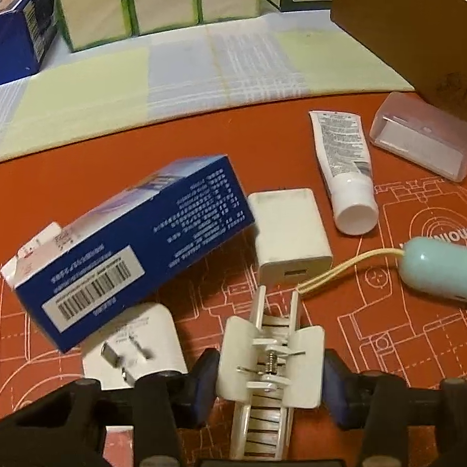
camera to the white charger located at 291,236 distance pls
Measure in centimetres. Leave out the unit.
20.6

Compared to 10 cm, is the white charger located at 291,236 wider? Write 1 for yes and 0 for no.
0

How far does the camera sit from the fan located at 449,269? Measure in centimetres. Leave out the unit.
19.8

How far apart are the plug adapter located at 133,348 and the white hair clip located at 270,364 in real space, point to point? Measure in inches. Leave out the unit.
2.5

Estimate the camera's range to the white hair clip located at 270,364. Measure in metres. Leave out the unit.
0.148

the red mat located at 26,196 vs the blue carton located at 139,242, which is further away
red mat

